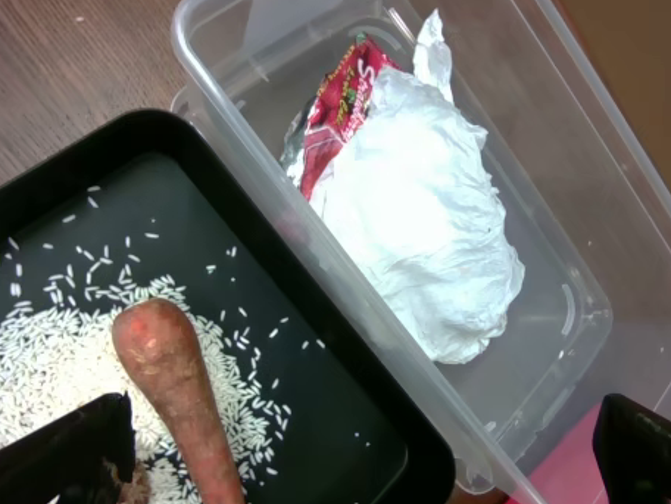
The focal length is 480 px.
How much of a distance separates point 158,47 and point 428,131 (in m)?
0.17

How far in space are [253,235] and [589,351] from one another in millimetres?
269

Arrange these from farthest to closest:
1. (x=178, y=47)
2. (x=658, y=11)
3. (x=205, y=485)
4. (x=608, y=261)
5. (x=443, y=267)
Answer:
(x=658, y=11)
(x=608, y=261)
(x=443, y=267)
(x=205, y=485)
(x=178, y=47)

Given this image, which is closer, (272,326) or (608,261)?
(272,326)

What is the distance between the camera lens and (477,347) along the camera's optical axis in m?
0.32

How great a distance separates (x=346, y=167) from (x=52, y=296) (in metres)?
0.17

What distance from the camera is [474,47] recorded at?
0.30 m

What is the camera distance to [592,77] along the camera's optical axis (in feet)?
0.85

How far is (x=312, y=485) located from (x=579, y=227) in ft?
0.83

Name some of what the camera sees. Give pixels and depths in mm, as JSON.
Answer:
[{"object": "carrot", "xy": [178, 389], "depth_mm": 235}, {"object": "red wrapper", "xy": [345, 93], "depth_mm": 298}, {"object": "bin", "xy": [602, 235], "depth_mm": 321}]

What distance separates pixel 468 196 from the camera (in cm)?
26.2

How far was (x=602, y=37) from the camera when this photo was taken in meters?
0.41

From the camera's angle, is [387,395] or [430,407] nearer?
[430,407]

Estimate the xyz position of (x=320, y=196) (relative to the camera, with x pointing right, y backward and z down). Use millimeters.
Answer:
(-9, -280, -32)

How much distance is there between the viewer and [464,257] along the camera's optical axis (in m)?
0.28

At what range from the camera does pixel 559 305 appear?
355 mm

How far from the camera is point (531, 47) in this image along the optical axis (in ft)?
0.89

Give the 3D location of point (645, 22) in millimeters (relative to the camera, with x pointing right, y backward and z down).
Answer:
(294, -430, -217)
